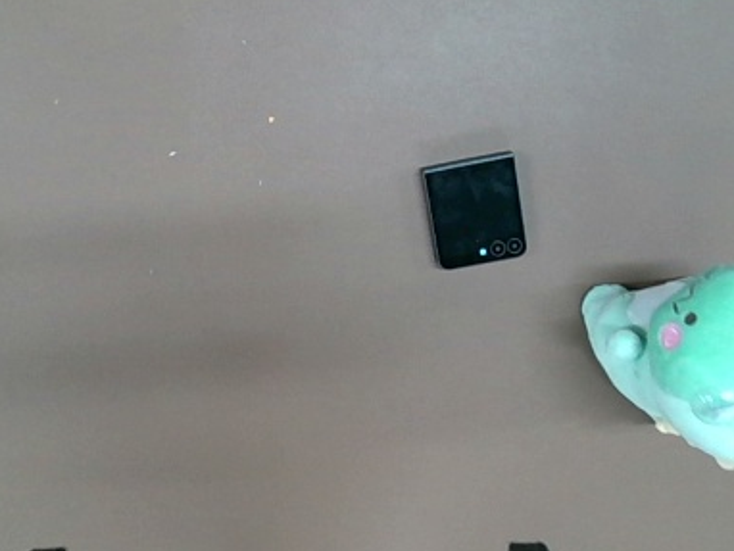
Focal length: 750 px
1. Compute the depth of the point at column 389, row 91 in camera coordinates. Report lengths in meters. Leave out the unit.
0.580
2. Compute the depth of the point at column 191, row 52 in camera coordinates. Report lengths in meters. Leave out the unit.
0.570
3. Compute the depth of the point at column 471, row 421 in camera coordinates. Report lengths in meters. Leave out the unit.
0.638
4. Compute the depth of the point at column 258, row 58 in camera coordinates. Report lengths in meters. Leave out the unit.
0.572
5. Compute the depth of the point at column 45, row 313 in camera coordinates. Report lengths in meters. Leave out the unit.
0.611
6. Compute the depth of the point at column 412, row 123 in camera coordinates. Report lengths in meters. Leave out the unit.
0.585
